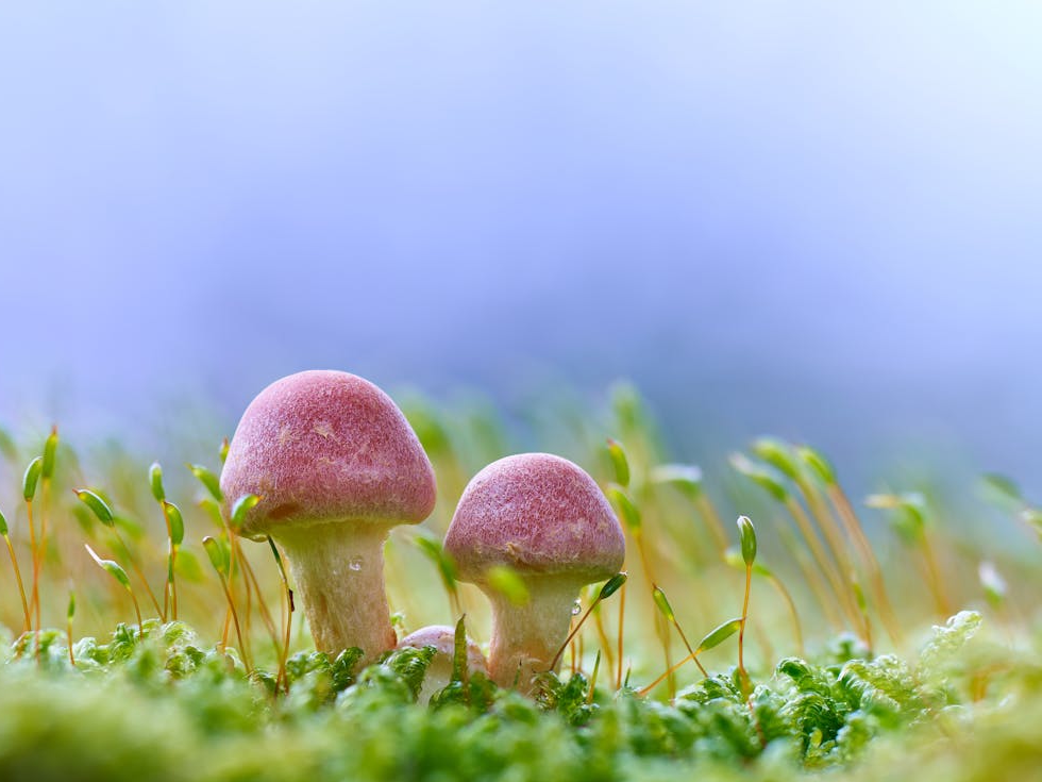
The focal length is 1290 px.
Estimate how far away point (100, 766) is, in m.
0.064
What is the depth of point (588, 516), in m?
0.103
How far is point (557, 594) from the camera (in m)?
0.108
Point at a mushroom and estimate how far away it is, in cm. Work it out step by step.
Pixel: (332, 496)
Opposite edges: (307, 373), (367, 656)
Span in the image = sqrt((367 - 307)^2 + (656 - 373)^2) = 289 px
Real span ≈ 2.3 cm
Depth = focal length * real span / span in the image = 1290 * 2.3 / 289 = 10.3 cm
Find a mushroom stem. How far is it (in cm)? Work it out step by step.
Pixel: (341, 585)
Opposite edges: (319, 523), (369, 659)
Span in the image = sqrt((369 - 319)^2 + (659 - 523)^2) = 145 px
Real span ≈ 1.2 cm
Depth = focal length * real span / span in the image = 1290 * 1.2 / 145 = 10.7 cm
